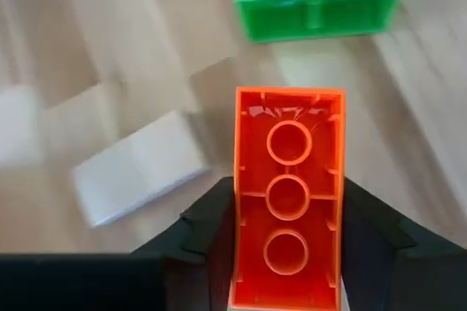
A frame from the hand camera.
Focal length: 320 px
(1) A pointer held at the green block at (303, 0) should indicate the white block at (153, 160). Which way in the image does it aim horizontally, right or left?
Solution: left
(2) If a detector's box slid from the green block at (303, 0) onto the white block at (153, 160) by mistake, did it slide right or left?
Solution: left
